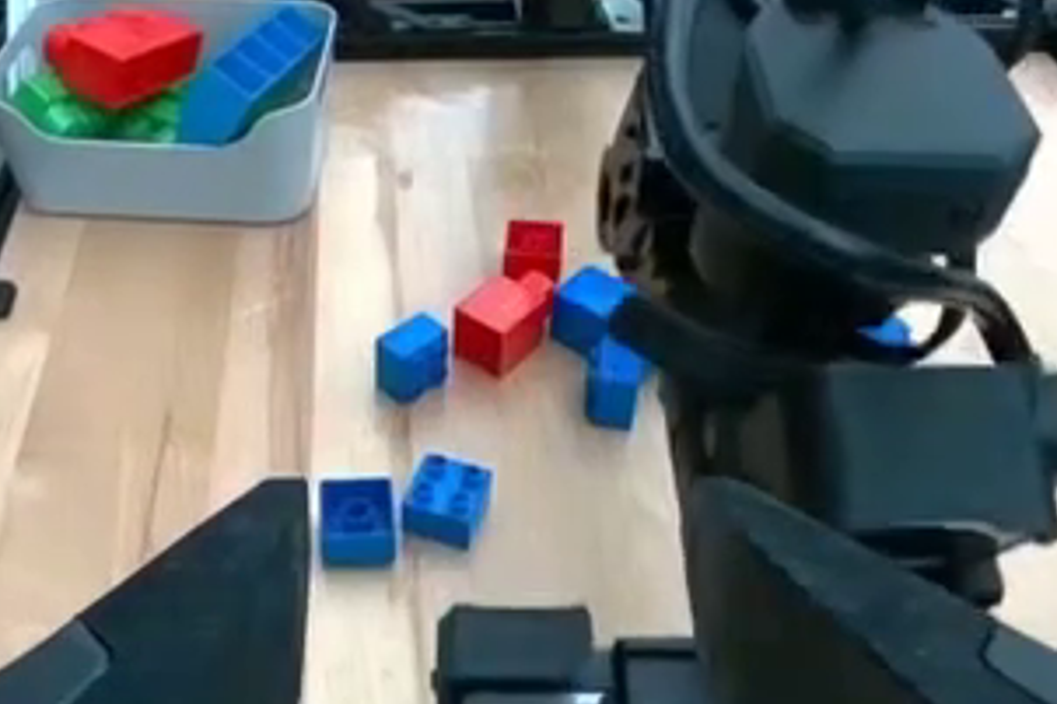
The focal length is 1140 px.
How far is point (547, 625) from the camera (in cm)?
24.3
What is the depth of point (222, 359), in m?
0.587
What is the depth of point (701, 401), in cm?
27.4
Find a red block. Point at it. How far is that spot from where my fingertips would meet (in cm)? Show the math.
Where the fingertips would meet: at (499, 516), depth ≈ 10.9 cm
Red block: at (124, 54), depth ≈ 65.3 cm
Ahead = object depth - fingertip depth = 65.3 - 10.9 = 54.4 cm
Right of the fingertips ≈ -16.3 cm
Down from the fingertips ≈ -17.2 cm
Distance = √(ahead² + right² + down²) = √(54.4² + (-16.3)² + (-17.2)²) = 59.3 cm
